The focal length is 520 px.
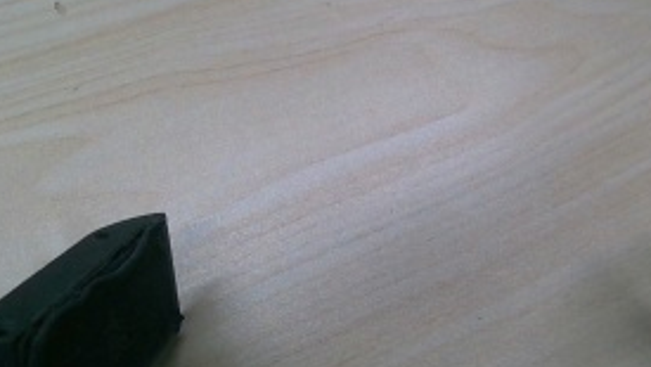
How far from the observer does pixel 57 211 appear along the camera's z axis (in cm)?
11.6

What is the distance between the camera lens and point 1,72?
0.447 feet

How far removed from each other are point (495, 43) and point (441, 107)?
0.97 inches

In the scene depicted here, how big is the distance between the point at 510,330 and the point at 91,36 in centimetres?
12.4

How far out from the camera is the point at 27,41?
141mm

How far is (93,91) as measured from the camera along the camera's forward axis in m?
0.131

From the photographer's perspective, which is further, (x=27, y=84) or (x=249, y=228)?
(x=27, y=84)

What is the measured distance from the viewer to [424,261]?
10.2 centimetres

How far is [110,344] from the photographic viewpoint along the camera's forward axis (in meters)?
0.072

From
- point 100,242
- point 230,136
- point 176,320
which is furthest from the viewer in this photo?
point 230,136

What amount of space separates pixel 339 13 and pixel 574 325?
0.094 metres

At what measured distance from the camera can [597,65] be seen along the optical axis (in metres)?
0.121

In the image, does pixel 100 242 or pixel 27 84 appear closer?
pixel 100 242

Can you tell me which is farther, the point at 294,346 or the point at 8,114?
the point at 8,114

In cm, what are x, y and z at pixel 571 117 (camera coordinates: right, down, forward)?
(5.7, -1.5, 11.5)

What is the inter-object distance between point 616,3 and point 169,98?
0.117 metres

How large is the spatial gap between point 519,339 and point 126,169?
9.1 cm

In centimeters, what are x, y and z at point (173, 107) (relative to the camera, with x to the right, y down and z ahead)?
(-3.5, -1.8, 12.6)

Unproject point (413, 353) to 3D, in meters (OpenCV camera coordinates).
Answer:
(0.016, 0.032, 0.093)

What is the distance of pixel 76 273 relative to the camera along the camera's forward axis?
0.071 m

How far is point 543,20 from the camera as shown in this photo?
0.130m

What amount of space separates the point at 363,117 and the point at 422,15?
3.5 centimetres

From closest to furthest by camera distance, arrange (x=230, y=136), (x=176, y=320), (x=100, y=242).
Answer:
(x=100, y=242) < (x=176, y=320) < (x=230, y=136)
